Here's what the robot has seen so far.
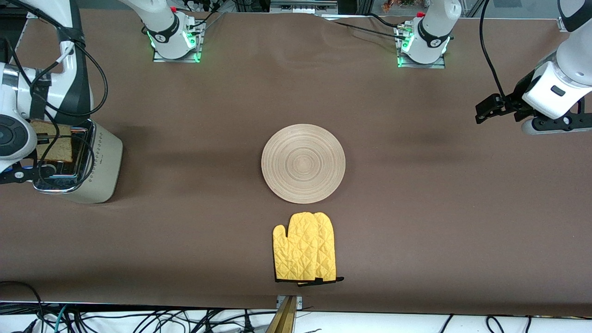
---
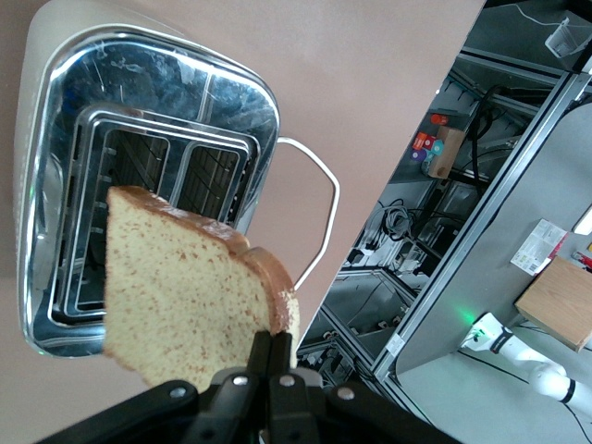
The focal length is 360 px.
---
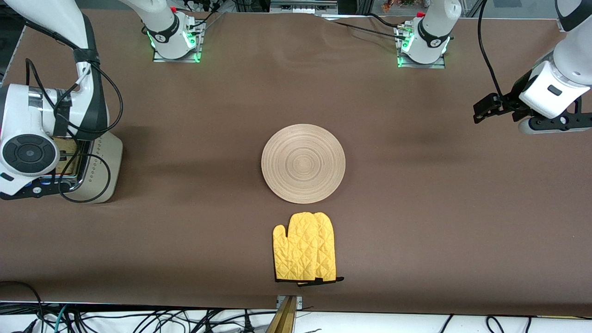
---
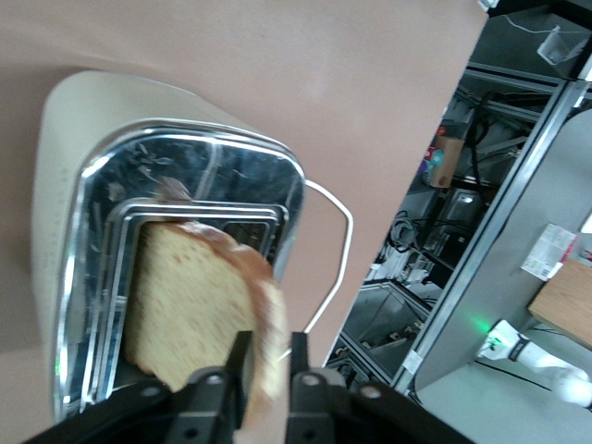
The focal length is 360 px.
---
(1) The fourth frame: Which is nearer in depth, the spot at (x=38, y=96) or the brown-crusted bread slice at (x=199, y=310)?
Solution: brown-crusted bread slice at (x=199, y=310)
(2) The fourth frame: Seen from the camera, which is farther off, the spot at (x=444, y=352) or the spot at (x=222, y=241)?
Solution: spot at (x=444, y=352)
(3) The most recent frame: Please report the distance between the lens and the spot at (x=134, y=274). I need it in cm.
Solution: 22.1
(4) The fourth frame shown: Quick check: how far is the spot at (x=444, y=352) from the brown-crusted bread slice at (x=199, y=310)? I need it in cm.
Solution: 139.5
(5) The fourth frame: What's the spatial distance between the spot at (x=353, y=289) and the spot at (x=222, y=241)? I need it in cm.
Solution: 56.3
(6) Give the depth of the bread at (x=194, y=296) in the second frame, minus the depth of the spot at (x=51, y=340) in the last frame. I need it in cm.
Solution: -3.1
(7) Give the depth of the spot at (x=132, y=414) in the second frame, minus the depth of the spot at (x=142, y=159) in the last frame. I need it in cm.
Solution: -8.2
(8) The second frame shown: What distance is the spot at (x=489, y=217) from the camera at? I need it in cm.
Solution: 110.8
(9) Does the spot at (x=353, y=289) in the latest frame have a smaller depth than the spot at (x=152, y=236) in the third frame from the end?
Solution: Nope
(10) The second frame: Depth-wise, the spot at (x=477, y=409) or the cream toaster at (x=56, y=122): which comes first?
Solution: cream toaster at (x=56, y=122)
